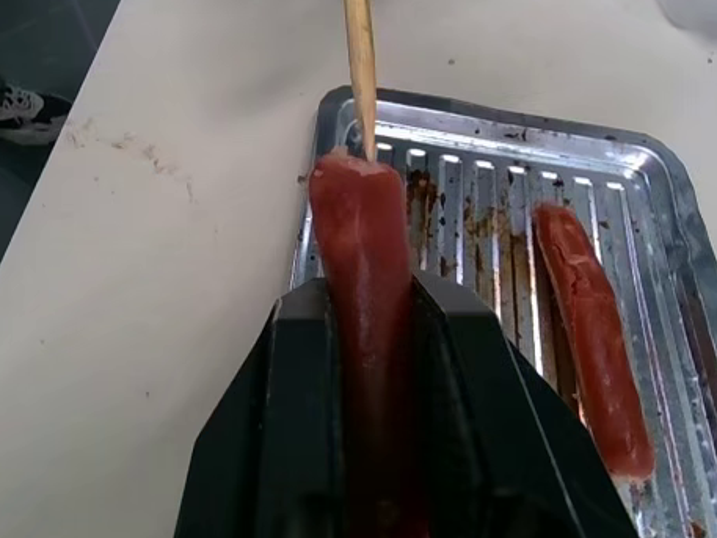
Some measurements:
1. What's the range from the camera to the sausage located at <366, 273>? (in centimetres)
8.6 centimetres
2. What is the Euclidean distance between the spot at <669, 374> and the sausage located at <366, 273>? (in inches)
5.9 inches
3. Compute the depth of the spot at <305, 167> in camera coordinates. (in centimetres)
21.9 centimetres
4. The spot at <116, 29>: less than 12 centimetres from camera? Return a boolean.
false
